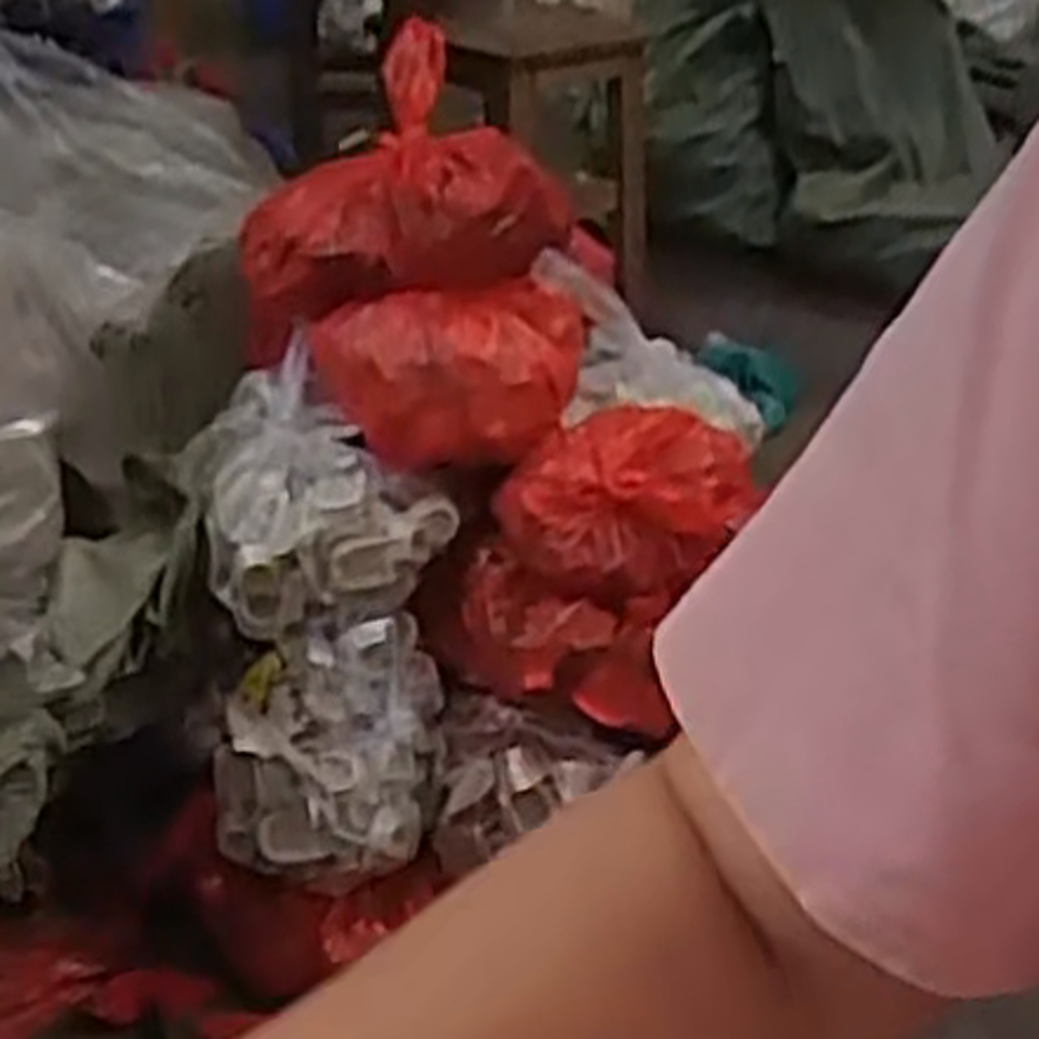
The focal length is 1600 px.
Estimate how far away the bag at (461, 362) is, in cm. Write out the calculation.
Edge pixels: (314, 374), (584, 346)
True size ≈ 22.1 cm
Size in the image = √((584 − 314)² + (374 − 346)²) = 271 px
Distance = focal length × true size ÷ size in the image = 1600 × 22.1 ÷ 271 = 130.5 cm
